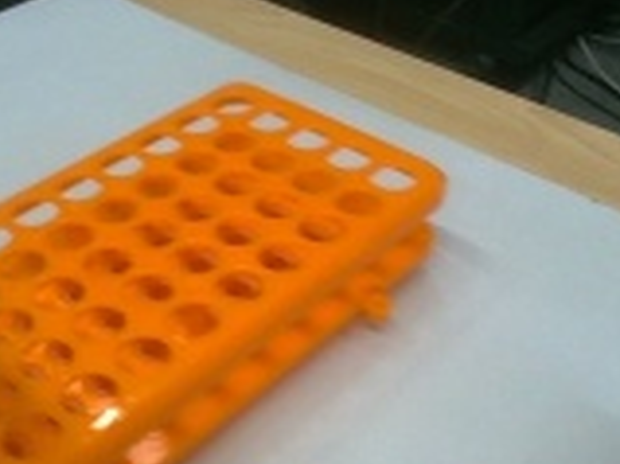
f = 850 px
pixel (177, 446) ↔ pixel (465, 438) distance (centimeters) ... 10.5
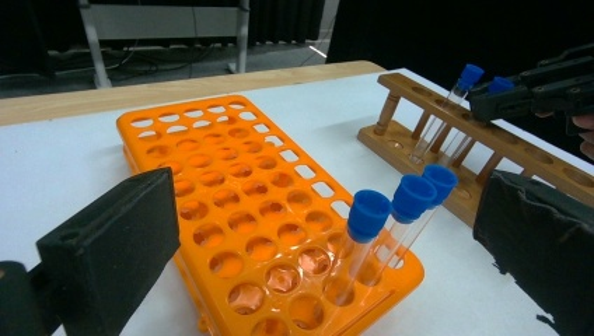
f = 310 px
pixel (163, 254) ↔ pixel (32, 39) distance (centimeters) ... 165.5
